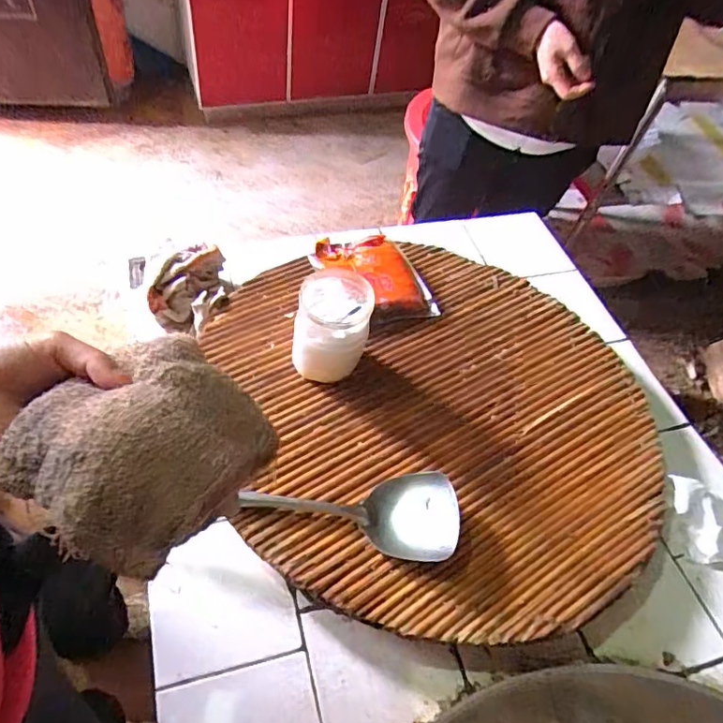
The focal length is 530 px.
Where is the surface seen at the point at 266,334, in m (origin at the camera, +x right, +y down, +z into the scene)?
(-0.125, -0.034, 0.681)

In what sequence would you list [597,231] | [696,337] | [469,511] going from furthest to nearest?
[597,231], [696,337], [469,511]

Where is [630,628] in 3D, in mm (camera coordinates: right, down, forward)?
(291, 291, 589)

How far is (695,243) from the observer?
225.4 cm

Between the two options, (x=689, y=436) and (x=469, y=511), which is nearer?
(x=469, y=511)

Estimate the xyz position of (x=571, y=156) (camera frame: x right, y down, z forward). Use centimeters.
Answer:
(40.8, -39.9, 108.7)

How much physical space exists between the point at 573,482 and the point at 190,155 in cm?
207.8

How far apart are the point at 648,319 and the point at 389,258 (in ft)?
5.191

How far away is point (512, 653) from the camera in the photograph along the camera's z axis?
55.5 centimetres

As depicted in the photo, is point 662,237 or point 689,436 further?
point 662,237

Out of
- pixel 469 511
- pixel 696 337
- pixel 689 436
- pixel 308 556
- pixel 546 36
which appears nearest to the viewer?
pixel 308 556

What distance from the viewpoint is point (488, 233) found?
949 mm

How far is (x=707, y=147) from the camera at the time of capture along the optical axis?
197.0 centimetres

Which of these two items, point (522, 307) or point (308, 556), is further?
point (522, 307)

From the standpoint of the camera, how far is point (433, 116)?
105.1cm

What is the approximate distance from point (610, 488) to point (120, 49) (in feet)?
7.929

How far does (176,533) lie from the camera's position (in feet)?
0.980

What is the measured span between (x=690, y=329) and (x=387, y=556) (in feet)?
6.056

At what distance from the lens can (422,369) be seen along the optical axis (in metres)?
0.686

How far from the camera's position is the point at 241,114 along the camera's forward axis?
226.8 centimetres

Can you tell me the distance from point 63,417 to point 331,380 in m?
0.363

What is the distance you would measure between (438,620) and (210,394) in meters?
0.339

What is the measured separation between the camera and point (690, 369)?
191.8 centimetres
